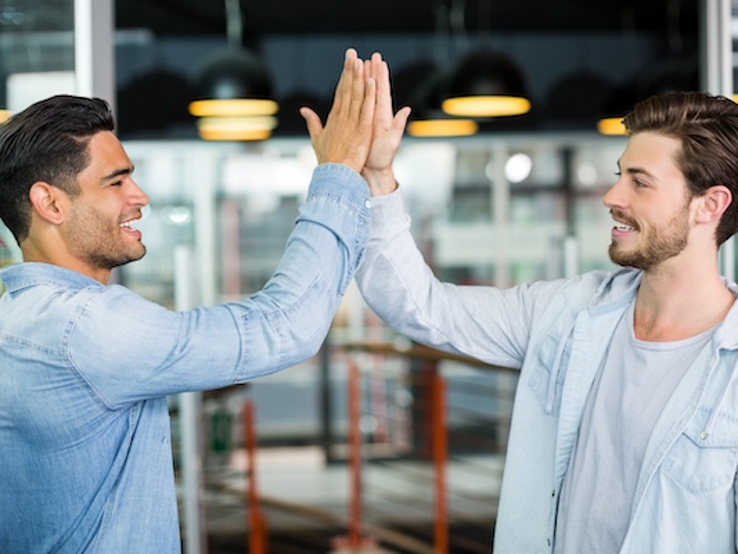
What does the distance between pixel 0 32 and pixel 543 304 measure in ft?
4.37

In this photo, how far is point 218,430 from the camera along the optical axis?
17.2 feet

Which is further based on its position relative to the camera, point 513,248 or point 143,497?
point 513,248

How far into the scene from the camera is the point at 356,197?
62.1 inches

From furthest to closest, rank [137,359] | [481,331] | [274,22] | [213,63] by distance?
[274,22], [213,63], [481,331], [137,359]

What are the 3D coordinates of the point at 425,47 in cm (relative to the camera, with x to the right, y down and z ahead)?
(39, -159, 729)

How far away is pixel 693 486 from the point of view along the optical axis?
5.32 feet

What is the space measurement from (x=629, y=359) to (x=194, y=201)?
621 centimetres

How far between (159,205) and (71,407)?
249 inches

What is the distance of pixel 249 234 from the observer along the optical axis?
7.82 meters

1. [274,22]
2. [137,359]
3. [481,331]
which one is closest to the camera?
[137,359]

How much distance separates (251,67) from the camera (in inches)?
204

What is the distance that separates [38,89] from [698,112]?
141 cm

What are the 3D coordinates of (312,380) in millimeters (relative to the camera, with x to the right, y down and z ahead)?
(-412, 750, 7670)

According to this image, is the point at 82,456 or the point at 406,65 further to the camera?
the point at 406,65

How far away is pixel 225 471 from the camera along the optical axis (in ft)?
15.5

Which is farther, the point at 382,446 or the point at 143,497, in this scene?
the point at 382,446

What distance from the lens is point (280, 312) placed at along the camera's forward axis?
57.7 inches

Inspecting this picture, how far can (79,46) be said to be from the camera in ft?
7.47

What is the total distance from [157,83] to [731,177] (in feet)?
19.8

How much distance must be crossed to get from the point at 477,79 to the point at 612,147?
2871 millimetres

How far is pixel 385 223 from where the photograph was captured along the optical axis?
1804 mm

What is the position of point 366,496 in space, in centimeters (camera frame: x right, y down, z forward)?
(-2, 141, 675)
